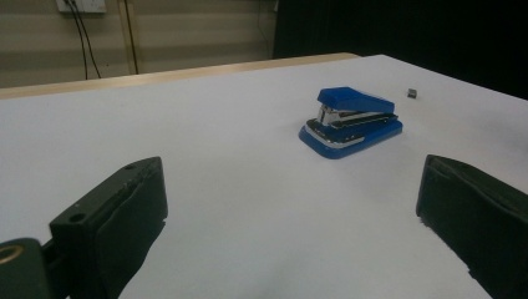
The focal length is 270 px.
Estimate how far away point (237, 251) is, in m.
0.17
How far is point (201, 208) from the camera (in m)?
0.20
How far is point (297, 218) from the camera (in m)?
0.20
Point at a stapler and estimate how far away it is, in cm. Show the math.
Pixel: (356, 121)
Edges: (299, 136), (387, 101)
Apparent size = √((387 - 299)² + (136 - 101)²) = 95 px
True size ≈ 11.0 cm
Depth = focal length × true size / apparent size = 270 × 11.0 / 95 = 31.3 cm
